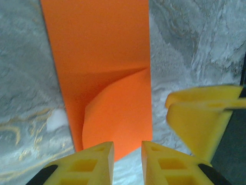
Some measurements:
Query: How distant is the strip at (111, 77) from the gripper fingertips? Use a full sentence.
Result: From the end effector fingertips to the strip at (111, 77) it is 71 mm.
